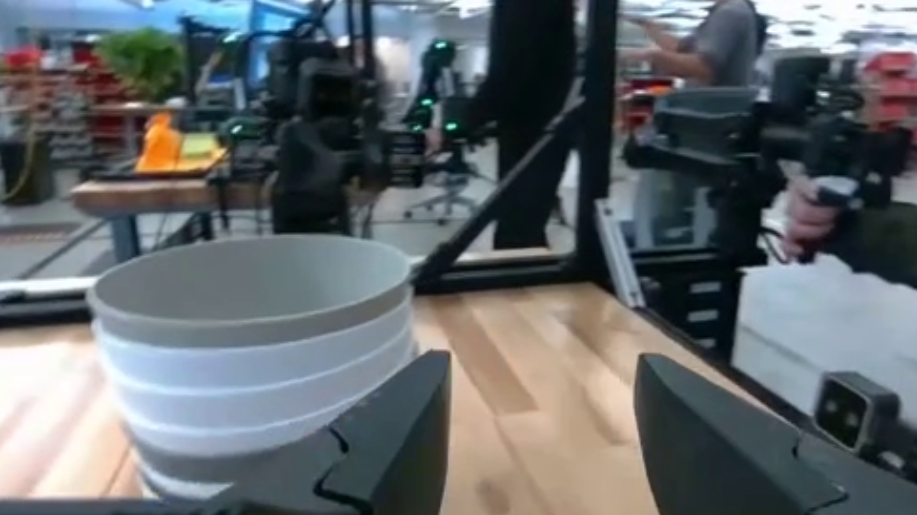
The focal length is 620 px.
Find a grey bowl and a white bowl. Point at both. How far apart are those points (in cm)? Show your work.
Grey bowl: pixel (285, 288), depth: about 39.2 cm
White bowl: pixel (178, 367), depth: about 26.3 cm
Gap in the image plane: about 3.1 cm
Depth gap = 39.2 - 26.3 = 12.9 cm
Straight-line distance = sqrt(gap in the image plane^2 + depth gap^2) = sqrt(3.1^2 + 12.9^2) = 13.3 cm
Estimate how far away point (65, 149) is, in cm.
479.1
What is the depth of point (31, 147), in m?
4.711
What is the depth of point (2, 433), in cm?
46.4
